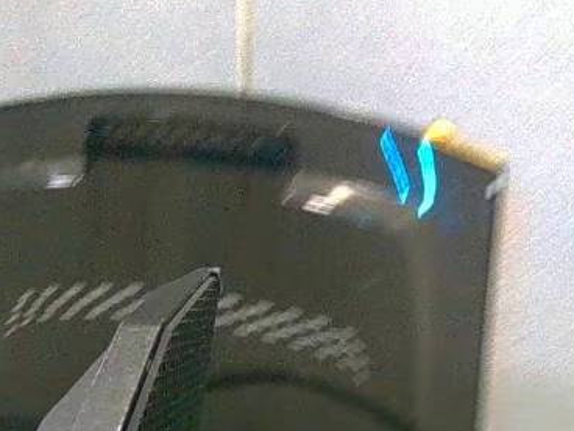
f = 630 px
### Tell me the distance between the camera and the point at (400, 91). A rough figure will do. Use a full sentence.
The range from the camera to the point at (400, 91) is 22 in.

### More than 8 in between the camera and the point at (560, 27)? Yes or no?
yes

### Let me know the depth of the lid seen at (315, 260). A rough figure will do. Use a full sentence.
The range from the camera to the lid seen at (315, 260) is 16 in.

